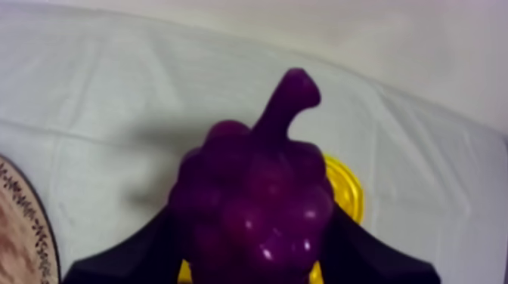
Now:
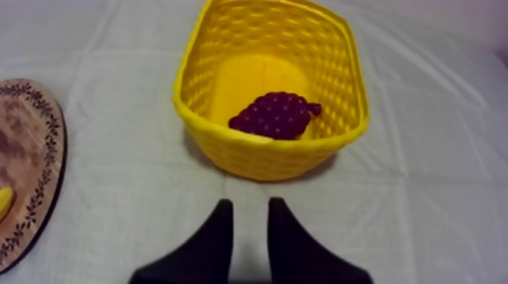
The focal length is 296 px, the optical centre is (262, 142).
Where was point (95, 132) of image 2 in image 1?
[85, 246]
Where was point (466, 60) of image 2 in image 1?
[474, 158]
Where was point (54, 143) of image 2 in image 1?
[46, 255]
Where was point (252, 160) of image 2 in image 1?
out of view
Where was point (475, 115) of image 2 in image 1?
[456, 231]
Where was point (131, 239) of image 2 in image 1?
out of view
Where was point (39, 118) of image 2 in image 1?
[24, 218]
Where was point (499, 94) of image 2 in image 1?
[490, 197]
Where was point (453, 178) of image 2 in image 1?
out of view
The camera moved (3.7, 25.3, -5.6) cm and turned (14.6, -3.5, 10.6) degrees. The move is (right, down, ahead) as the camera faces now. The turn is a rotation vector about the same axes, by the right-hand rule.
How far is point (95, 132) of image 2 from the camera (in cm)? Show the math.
In image 1: (85, 246)
Lens distortion: too large to triangulate
Depth ≈ 32.2 cm
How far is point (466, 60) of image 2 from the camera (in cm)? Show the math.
In image 1: (474, 158)
Lens distortion: too large to triangulate
Depth ≈ 51.7 cm
